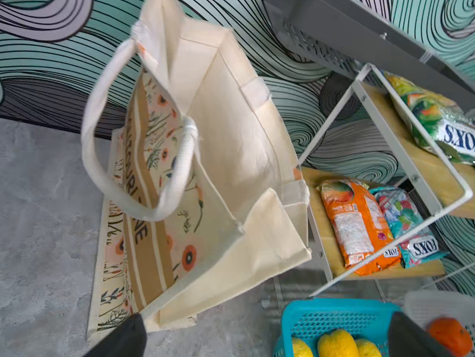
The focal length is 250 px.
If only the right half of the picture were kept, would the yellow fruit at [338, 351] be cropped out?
No.

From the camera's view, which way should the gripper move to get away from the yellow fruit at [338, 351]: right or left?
Left.

